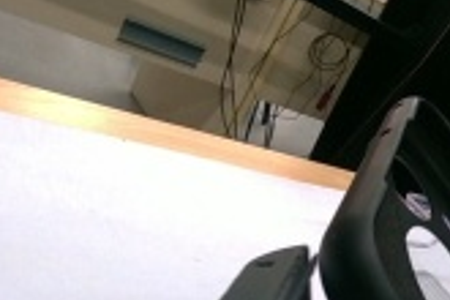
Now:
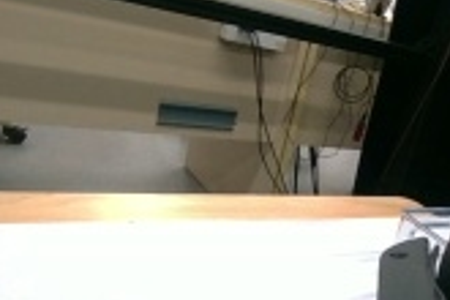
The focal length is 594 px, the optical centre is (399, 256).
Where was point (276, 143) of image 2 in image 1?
[238, 91]
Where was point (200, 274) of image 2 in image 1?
[191, 212]
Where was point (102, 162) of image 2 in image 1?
[40, 63]
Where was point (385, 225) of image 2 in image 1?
hidden
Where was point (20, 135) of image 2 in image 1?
out of view
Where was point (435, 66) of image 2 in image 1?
[417, 56]
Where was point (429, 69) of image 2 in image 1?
[411, 58]
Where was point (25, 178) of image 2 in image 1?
out of view
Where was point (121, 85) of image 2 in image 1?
out of view
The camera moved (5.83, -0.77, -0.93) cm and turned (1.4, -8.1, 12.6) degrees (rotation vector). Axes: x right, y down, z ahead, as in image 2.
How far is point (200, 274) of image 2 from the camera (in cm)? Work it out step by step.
In image 1: (191, 212)
Lens distortion: small
Corrected for the turn = (191, 212) rotated by (-1.4, 8.1, -12.6) degrees = (278, 264)
Parallax in x = 278 - 200 = 78 px
Pixels from centre = 278 - 399 = -121 px
Depth = (focal length * move right - pixels from centre * move ahead) / parallax = (594 * 5.83 - (-121) * (-0.93)) / 78 = (3463.02 - 112.53) / 78 = 3350.49 / 78 = 43.0 cm
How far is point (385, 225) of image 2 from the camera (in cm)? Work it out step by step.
In image 1: hidden, so can't triangulate
Depth by eye ≈ 62.6 cm
